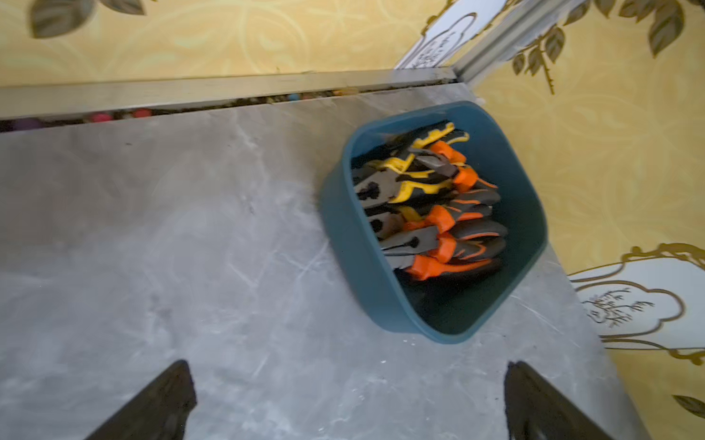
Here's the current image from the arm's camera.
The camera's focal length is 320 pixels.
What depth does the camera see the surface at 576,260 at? 51.6 cm
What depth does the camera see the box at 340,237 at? 25.1 cm
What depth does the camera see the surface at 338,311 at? 25.3 cm
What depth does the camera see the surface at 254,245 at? 23.2 cm
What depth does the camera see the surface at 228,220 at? 22.7 cm
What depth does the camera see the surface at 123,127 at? 20.7 cm
